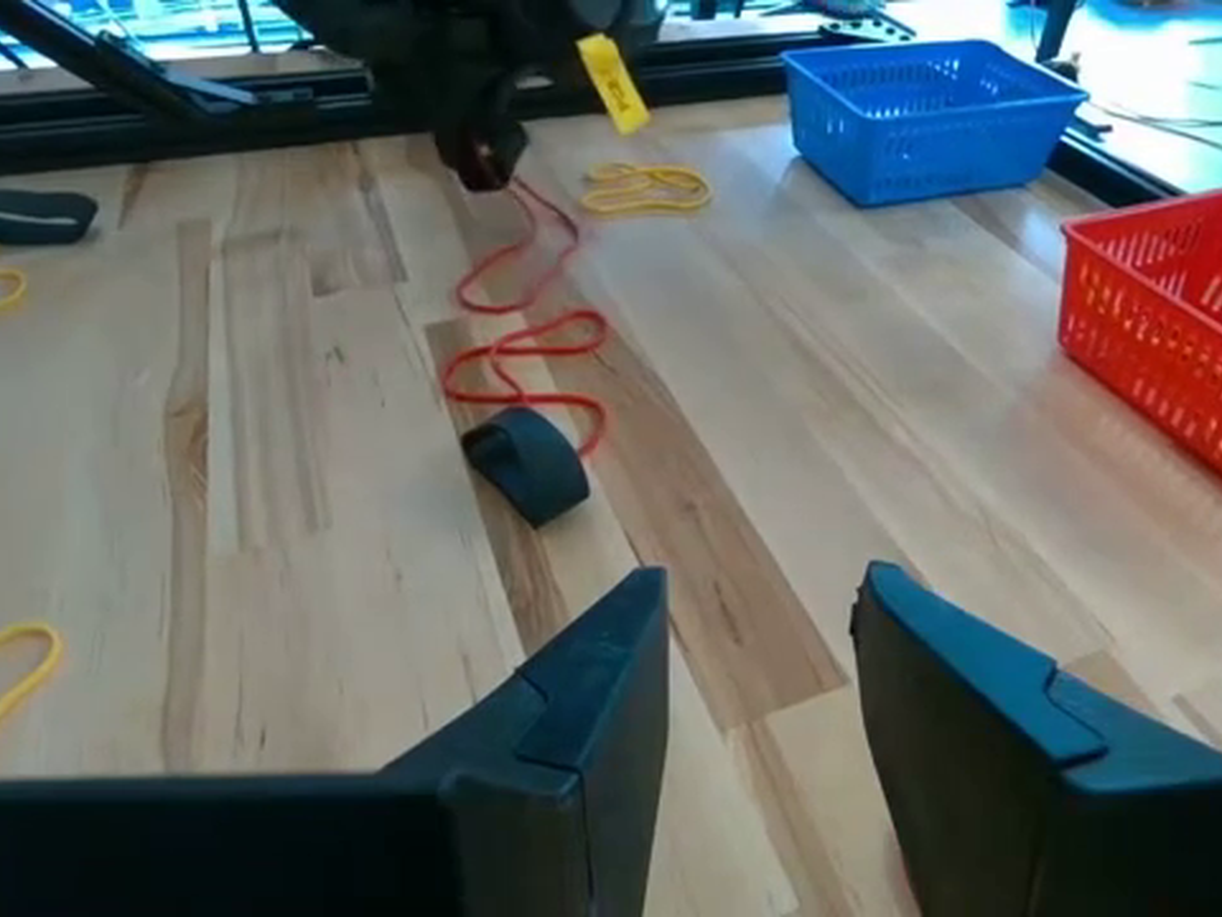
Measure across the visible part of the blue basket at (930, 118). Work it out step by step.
Actual span: about 16.0 cm
Opposite edges: (796, 131), (1075, 107)
Span in the image = sqrt((1075 - 796)^2 + (131 - 107)^2) = 280 px
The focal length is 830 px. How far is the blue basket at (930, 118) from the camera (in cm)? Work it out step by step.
Distance = focal length * actual span / span in the image = 830 * 16.0 / 280 = 47.4 cm
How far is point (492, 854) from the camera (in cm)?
3.8
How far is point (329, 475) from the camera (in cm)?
29.9
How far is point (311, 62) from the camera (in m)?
0.568
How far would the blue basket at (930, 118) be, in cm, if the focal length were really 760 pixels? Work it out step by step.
Distance = focal length * actual span / span in the image = 760 * 16.0 / 280 = 43.4 cm
